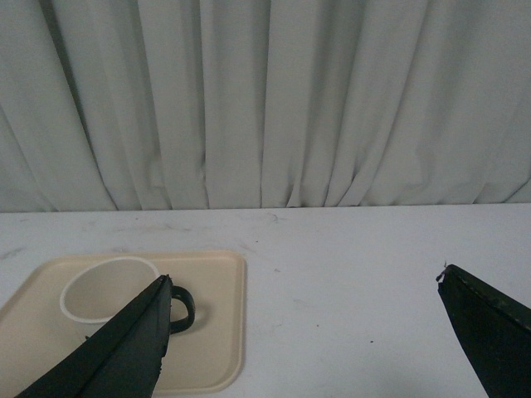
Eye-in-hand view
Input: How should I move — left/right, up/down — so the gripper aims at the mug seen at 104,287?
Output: 197 mm to the left, 206 mm down
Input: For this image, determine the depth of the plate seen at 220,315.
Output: about 419 mm
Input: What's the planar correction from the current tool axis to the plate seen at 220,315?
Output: 67 mm to the left, 264 mm down
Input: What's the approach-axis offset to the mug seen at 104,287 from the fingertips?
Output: about 205 mm
